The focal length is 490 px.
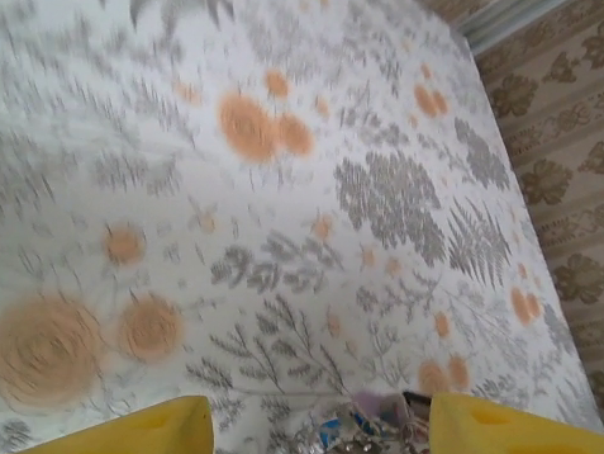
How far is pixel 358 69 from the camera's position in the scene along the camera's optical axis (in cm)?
44.0

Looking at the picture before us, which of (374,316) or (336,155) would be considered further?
(336,155)

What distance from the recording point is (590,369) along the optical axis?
24.67 inches

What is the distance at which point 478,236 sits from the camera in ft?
1.639

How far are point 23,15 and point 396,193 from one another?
0.285m

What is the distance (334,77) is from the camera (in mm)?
404

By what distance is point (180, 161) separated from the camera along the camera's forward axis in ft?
0.843

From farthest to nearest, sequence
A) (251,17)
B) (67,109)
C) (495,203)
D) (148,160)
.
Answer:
(495,203)
(251,17)
(148,160)
(67,109)

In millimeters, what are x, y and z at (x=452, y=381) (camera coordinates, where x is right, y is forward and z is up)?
(114, 369, -117)

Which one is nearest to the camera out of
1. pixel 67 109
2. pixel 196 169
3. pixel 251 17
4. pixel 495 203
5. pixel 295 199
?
pixel 67 109

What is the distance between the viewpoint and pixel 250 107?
0.314m

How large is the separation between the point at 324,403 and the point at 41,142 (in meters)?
0.189

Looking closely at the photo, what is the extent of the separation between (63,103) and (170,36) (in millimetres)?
89

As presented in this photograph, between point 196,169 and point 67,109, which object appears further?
point 196,169

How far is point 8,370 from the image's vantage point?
0.170 metres

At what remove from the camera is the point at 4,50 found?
0.211 m

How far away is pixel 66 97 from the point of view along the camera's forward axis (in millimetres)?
224

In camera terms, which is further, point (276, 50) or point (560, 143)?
point (560, 143)

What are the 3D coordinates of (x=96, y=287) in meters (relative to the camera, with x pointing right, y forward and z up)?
(-0.084, 0.202, -0.025)

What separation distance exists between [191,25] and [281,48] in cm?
8.1

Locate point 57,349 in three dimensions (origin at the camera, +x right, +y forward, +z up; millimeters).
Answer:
(-91, 183, -45)

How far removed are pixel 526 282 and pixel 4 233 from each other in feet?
1.712

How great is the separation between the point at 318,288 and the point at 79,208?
144 mm
